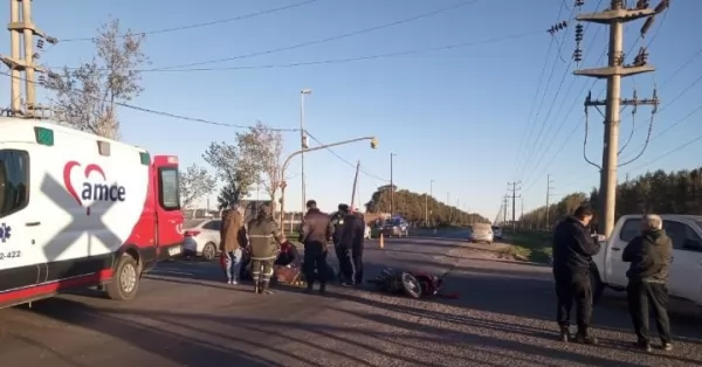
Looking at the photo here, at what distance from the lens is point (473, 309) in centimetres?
1095

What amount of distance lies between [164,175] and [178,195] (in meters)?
0.73

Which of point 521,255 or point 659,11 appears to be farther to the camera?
point 521,255

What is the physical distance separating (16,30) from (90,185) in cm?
1632

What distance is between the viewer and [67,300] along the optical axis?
1098 cm

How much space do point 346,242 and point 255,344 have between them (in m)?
6.32

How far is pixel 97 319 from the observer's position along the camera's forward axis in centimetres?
928

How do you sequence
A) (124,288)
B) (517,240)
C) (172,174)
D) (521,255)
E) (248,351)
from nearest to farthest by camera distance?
(248,351) < (124,288) < (172,174) < (521,255) < (517,240)

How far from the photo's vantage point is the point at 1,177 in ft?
25.2

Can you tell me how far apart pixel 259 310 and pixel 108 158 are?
3.60m

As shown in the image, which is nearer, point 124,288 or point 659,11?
point 124,288

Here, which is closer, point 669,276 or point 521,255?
point 669,276

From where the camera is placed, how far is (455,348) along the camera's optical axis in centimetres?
766

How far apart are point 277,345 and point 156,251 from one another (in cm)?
540

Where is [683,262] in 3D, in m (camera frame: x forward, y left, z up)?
(9.88, -5.29, -1.25)

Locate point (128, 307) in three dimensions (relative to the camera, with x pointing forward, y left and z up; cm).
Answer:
(1038, 372, -208)

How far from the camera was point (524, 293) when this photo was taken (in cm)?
1346

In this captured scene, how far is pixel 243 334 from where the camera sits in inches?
326

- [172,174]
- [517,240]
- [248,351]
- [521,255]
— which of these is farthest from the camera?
[517,240]

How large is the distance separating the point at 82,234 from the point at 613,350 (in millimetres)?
7712

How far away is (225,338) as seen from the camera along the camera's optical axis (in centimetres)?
804

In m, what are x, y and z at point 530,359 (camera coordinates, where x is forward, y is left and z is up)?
(7.16, -2.07, -2.03)

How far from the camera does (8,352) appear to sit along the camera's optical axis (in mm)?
7172
